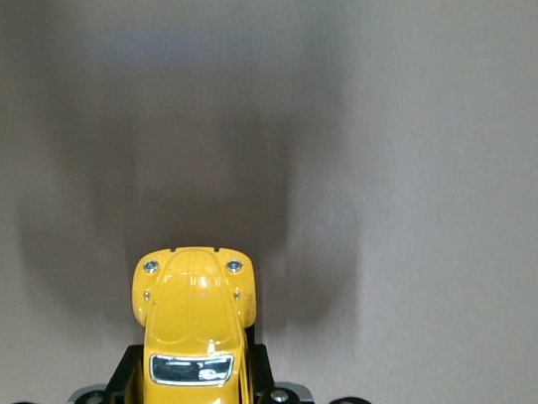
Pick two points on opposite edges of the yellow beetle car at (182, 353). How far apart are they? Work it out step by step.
Physical size ≈ 3.4 cm
Edge pixels: (144, 353), (245, 353)
Size in the image = 245 − 144 = 101 px
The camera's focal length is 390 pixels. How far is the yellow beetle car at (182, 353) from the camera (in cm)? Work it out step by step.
Distance = focal length × physical size ÷ size in the image = 390 × 3.4 ÷ 101 = 13.1 cm
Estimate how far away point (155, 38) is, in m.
0.144
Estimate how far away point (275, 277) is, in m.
0.159
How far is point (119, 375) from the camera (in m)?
0.132
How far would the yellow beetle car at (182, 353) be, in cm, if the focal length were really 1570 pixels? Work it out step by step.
Distance = focal length × physical size ÷ size in the image = 1570 × 3.4 ÷ 101 = 52.9 cm
